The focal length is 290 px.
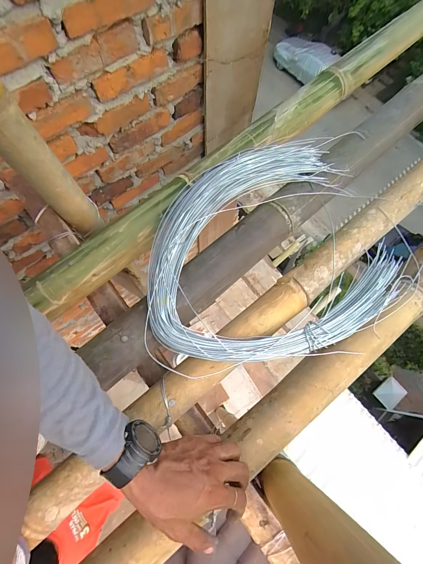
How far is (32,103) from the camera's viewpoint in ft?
2.01

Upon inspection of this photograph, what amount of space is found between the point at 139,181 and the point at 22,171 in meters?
0.62

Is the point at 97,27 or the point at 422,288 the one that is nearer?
the point at 422,288

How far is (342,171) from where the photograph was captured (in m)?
0.53

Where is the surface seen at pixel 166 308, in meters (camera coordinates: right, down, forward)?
(-0.063, 0.037, 0.412)

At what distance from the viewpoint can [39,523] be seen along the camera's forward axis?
14.50 inches

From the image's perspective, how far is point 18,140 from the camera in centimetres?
37.3

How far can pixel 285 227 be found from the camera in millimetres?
498

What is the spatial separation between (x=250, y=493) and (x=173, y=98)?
37.29 inches

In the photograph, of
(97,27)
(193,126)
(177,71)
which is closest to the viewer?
(97,27)

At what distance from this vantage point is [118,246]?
1.562ft

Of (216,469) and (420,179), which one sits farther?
(420,179)

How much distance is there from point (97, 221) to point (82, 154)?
12.12 inches

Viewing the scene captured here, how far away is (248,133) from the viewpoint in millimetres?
546

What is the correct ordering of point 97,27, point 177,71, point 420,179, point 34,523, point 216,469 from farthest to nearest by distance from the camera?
point 177,71, point 97,27, point 420,179, point 34,523, point 216,469

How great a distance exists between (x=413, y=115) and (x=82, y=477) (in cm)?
85.7

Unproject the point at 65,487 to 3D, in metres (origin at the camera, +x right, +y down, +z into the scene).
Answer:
(-0.190, 0.267, 0.379)

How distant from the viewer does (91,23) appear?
575mm

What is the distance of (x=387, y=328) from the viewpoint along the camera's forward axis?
0.44 m

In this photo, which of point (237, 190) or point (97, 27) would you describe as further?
point (97, 27)

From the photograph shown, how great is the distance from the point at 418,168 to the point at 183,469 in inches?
24.55

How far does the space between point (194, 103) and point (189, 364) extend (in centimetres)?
82.9

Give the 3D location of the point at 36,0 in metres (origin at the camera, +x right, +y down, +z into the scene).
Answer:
(-0.301, -0.484, 0.502)
